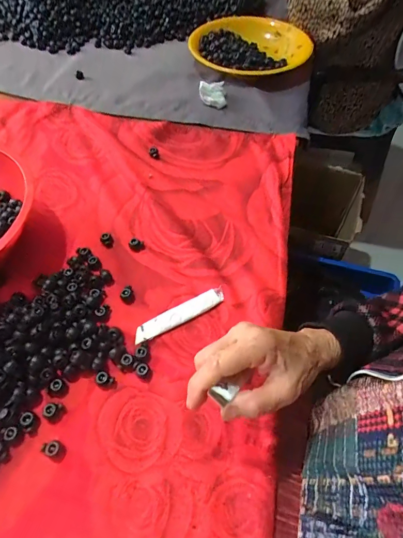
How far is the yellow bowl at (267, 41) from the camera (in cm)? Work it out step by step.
Opposite edges: (187, 45), (313, 45)
Real span: about 26.3 cm
Span in pixels = 313 - 187 = 126 px
Focal length: about 350 px
Depth = focal length * real span / span in pixels = 350 * 26.3 / 126 = 73.1 cm
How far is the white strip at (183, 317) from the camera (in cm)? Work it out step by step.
Opposite edges: (135, 337), (223, 293)
Real span: about 11.2 cm
Span in pixels = sqrt((223 - 135)^2 + (337 - 293)^2) = 98 px
Depth = focal length * real span / span in pixels = 350 * 11.2 / 98 = 40.0 cm
